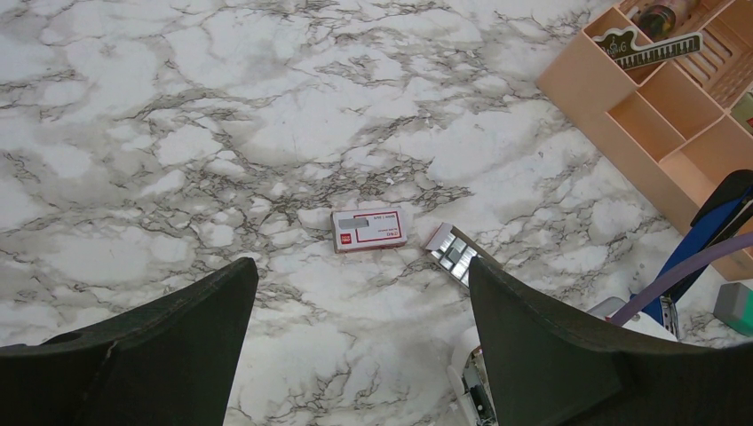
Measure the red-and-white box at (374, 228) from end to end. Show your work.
Real span ≈ 6.7 cm
Edge pixels: (333, 233), (404, 226)
Apparent span = √((404 − 333)² + (233 − 226)²) = 71 px
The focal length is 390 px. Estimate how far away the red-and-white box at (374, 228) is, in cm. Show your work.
Depth = focal length × real span / apparent span = 390 × 6.7 / 71 = 36.8 cm
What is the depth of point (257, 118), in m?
0.393
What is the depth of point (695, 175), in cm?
44.5
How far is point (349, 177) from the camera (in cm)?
39.2
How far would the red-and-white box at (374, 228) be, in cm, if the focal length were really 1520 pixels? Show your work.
Depth = focal length × real span / apparent span = 1520 × 6.7 / 71 = 143.4 cm
